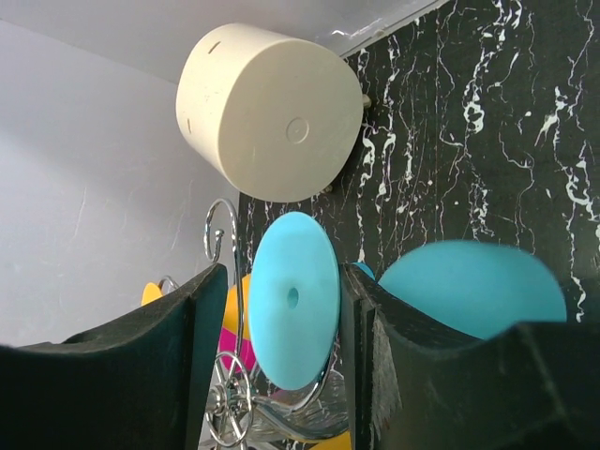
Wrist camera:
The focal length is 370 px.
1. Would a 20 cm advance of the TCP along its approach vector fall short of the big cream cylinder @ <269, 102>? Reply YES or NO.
YES
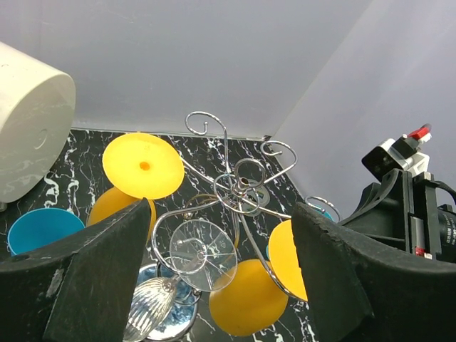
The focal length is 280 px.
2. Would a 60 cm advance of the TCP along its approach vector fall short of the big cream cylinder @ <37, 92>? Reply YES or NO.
NO
